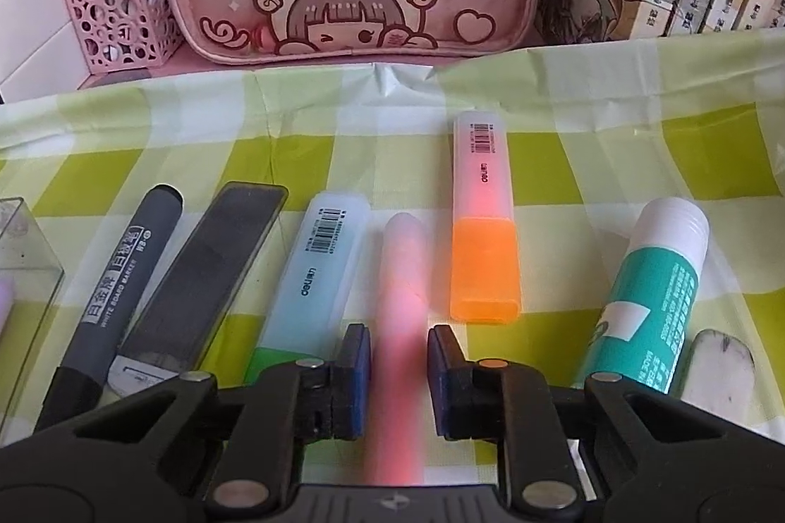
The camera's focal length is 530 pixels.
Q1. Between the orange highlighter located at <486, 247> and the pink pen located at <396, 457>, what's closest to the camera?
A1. pink pen

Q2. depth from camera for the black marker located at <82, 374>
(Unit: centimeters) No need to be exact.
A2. 14

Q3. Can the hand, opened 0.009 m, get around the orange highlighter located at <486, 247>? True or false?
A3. False

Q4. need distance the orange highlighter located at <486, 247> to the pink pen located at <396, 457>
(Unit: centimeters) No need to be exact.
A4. 8

